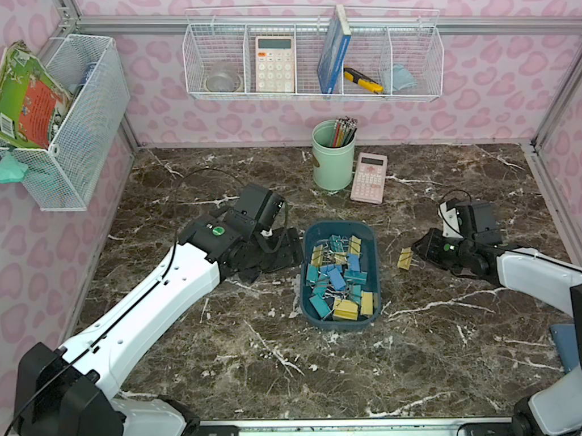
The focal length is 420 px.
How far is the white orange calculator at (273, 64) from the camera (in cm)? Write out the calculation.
Edge pixels: (273, 35), (273, 93)
True size ≈ 12.7 cm
Size in the image = 93 − 35 = 58 px
Depth = focal length × true size ÷ size in the image = 420 × 12.7 ÷ 58 = 92.0 cm
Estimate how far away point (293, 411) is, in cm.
79.1
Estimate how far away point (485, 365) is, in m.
0.842
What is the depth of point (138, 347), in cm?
45.3
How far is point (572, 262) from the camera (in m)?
0.993
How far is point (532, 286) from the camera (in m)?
0.609
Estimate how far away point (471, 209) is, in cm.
75.8
